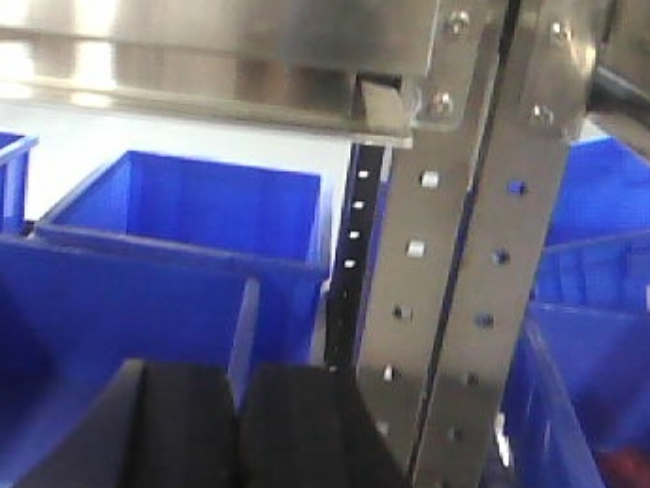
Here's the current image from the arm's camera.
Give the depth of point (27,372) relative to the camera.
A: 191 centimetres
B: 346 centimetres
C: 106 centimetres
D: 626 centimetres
C
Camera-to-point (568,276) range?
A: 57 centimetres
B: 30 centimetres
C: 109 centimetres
C
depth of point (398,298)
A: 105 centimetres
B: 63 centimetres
B
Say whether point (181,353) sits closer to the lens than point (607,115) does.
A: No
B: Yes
A
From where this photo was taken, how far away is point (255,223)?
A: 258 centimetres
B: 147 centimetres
B
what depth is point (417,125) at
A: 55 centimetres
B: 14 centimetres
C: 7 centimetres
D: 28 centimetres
A
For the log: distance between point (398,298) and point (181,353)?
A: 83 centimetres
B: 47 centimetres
B
